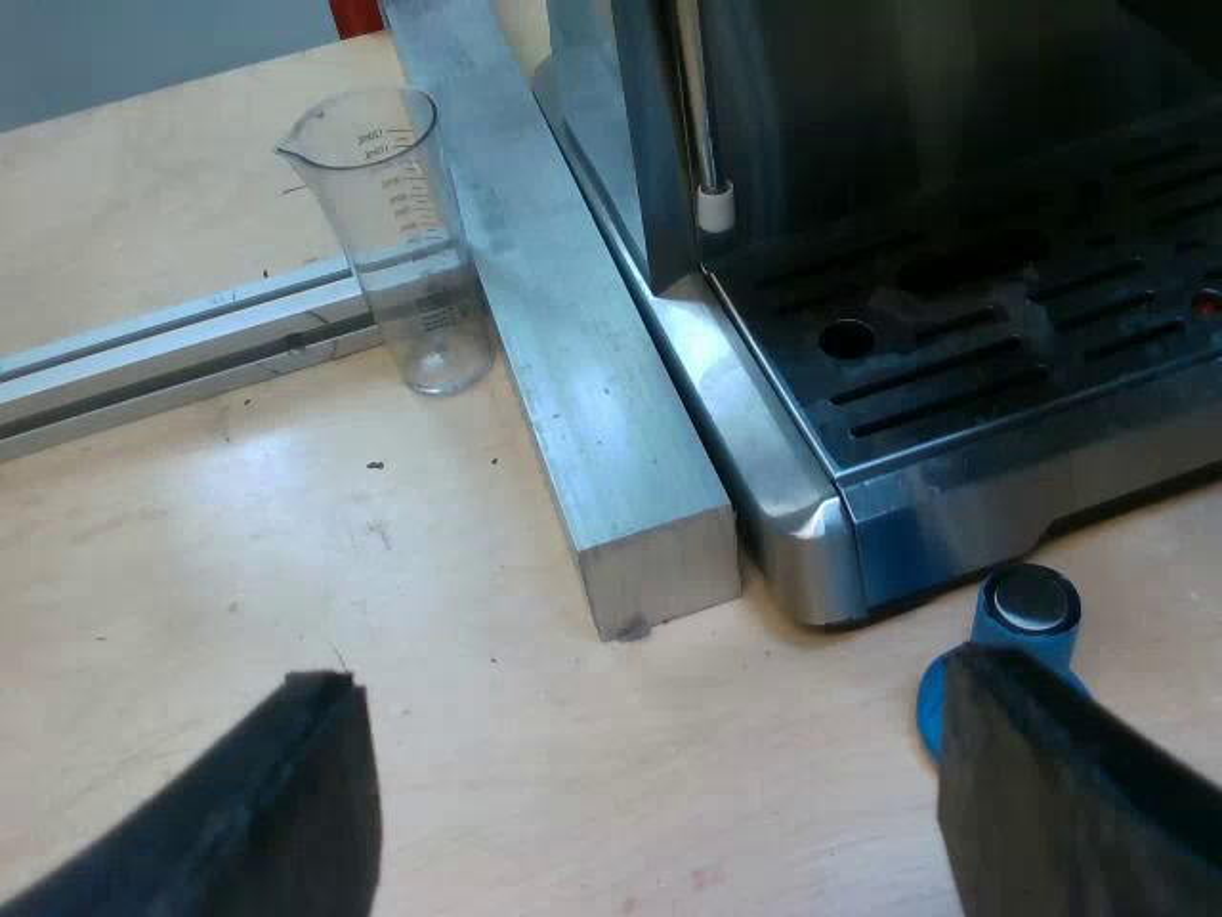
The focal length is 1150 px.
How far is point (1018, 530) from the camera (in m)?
0.369
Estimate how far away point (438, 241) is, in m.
0.428
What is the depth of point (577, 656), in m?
0.390
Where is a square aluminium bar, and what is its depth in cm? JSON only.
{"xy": [573, 383], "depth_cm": 40.2}
